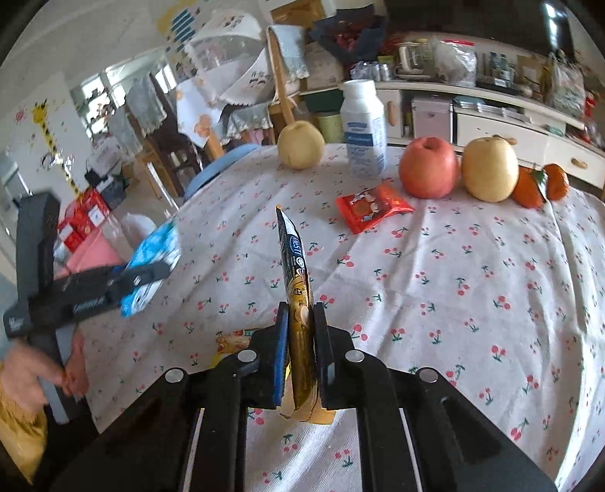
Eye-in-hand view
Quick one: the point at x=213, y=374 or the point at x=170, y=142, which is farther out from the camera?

the point at x=170, y=142

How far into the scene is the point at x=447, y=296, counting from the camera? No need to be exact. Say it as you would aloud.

one hundred sixty-five millimetres

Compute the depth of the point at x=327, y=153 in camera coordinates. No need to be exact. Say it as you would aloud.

four hundred six millimetres

